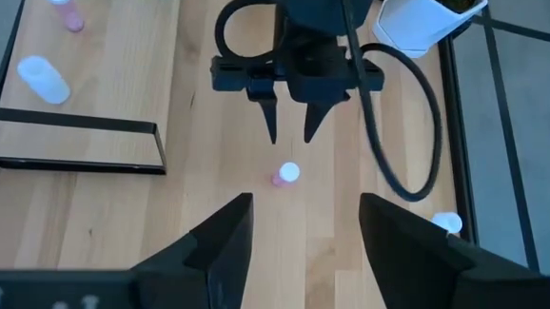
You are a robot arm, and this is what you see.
Input: What's the depth of the spot at pixel (212, 51) in this frame in metres? Digits only.
Output: 0.514
Input: distance camera the spot at pixel (336, 253)
[metres] Digits only.
Output: 0.476
Input: What depth does the camera see the spot at pixel (529, 204) at in metres? Digits only.
Output: 1.771
